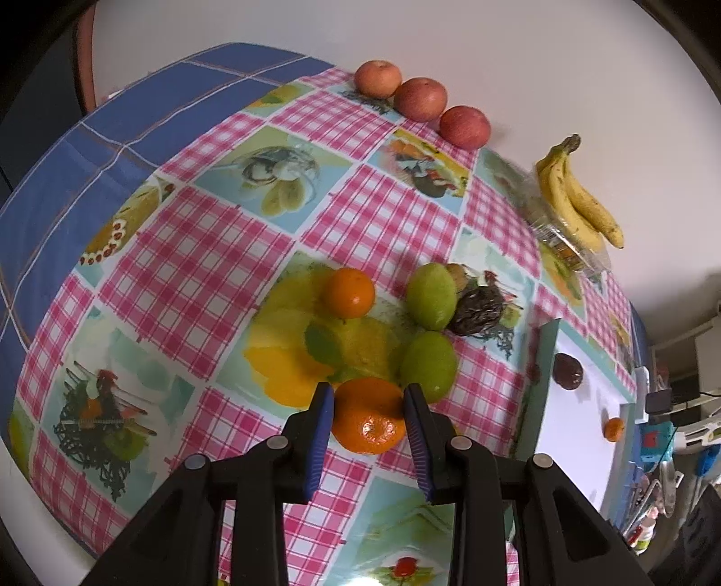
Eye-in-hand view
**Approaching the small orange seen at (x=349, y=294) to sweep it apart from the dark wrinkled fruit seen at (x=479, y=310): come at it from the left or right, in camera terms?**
Right.

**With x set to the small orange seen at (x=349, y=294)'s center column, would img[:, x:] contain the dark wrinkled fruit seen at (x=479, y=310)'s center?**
Yes.

